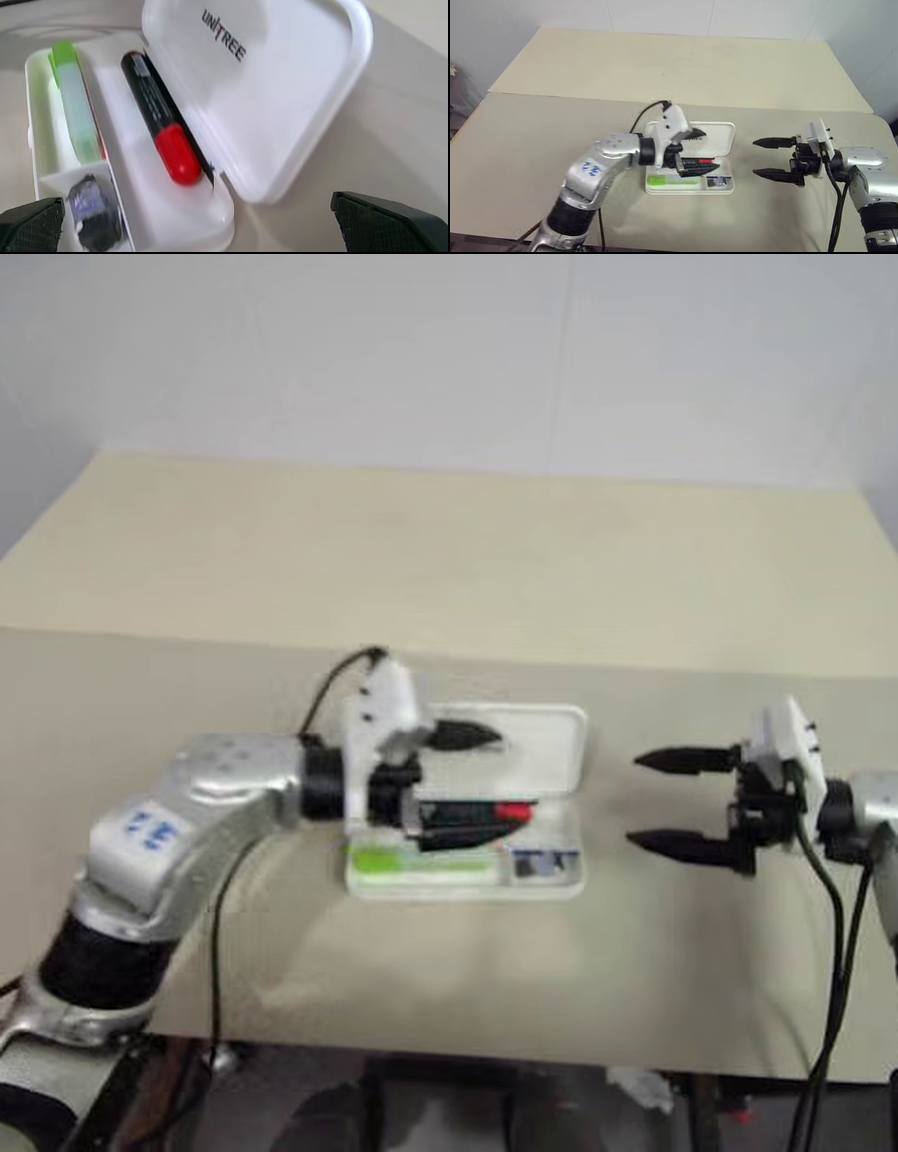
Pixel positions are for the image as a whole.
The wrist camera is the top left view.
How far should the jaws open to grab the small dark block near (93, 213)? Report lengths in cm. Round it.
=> about 2 cm
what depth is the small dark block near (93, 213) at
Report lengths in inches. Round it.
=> about 8 in
